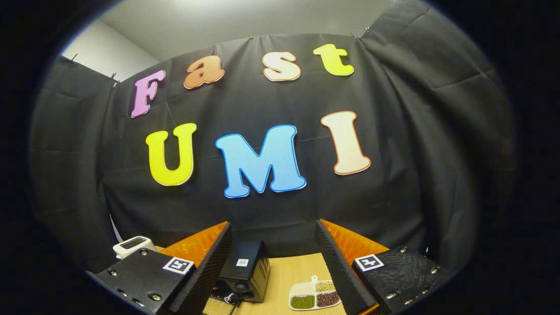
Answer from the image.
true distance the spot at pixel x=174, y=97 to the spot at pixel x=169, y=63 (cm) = 32.3
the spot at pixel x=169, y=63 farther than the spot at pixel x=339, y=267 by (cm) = 58.5
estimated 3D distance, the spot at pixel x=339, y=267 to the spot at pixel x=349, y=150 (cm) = 62.1
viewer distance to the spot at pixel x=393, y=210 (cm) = 58.7
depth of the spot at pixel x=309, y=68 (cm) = 67.6
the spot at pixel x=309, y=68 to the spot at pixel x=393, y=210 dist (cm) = 85.4
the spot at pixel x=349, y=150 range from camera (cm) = 63.0
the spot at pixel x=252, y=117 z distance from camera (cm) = 65.2
